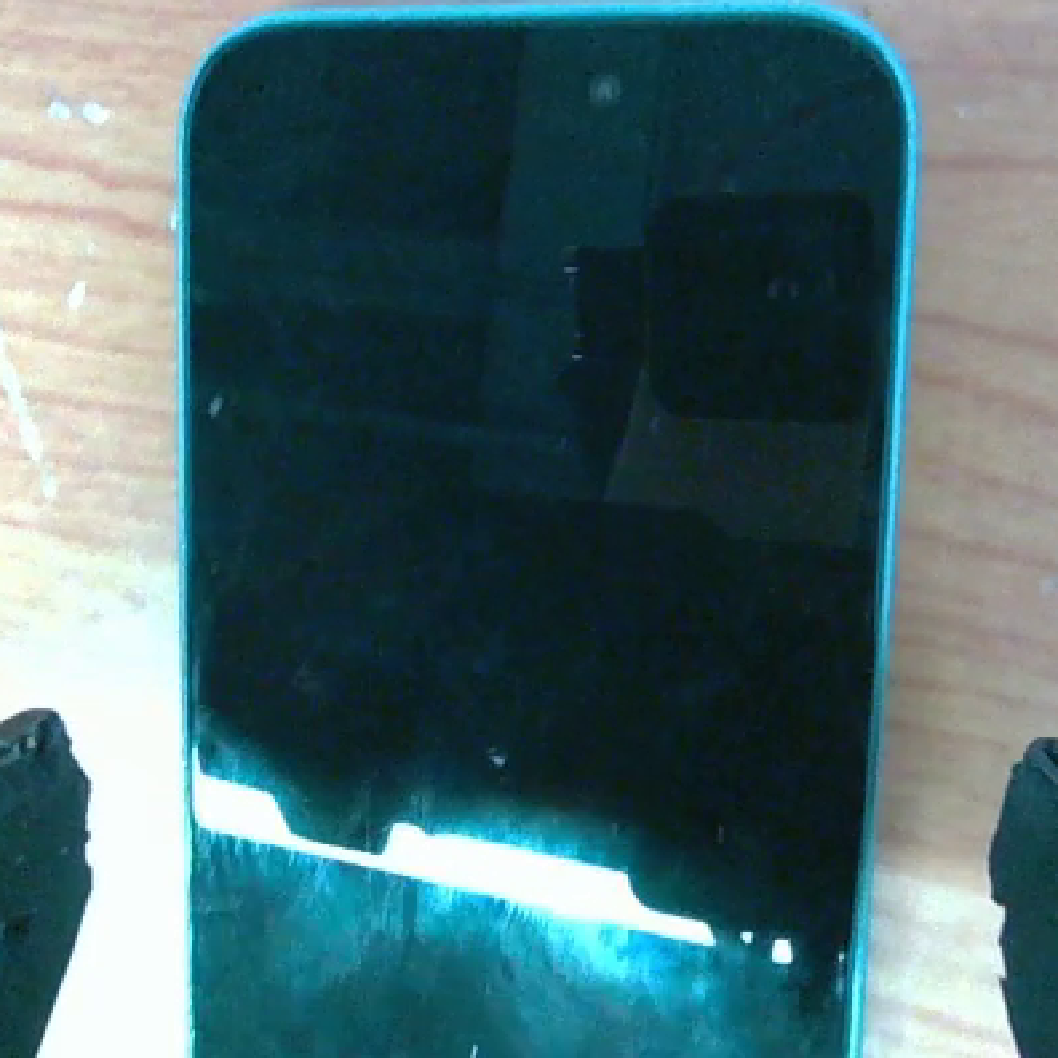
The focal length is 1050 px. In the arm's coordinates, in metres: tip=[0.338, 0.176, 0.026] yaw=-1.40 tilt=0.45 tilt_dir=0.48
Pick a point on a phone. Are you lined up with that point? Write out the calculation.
Phone: at (546, 281)
Where the gripper would land: (561, 731)
Gap right in the picture ≈ 0.000 m
Gap up in the picture ≈ 0.045 m
Picture right, in the arm's axes = (cos(yaw), sin(yaw)) = (cos(-1.40), sin(-1.40)) = (0.170, -0.985)
Picture up, in the arm's axes = (-sin(yaw), cos(yaw)) = (0.985, 0.170)
Move = gap right * picture right + gap up * picture up = 0.000 * (0.170, -0.985) + 0.045 * (0.985, 0.170) = (0.044, 0.008) m
Goal = tip + move = (0.338, 0.176) + (0.044, 0.008) = (0.382, 0.184) m
Length of the move = sqrt(0.044^2 + 0.008^2) = 0.045 m
Lined up (within 0.02 m)? 0.045 >= 0.02, so no
